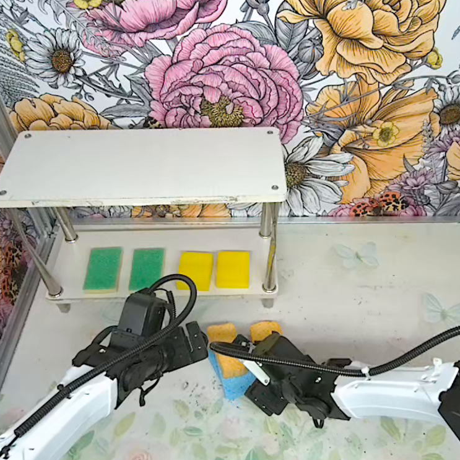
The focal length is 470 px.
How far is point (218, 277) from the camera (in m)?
1.032
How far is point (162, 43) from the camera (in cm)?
93.6
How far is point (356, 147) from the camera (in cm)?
112.2
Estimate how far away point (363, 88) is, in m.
1.016
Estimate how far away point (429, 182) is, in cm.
120.2
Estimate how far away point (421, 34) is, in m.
0.928
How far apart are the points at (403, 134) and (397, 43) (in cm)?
21.6
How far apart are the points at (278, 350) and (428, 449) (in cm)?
38.1
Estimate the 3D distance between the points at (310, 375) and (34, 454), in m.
0.402
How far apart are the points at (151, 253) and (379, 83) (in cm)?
61.9
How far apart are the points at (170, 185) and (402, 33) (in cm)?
55.0
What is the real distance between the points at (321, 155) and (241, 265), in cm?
33.7
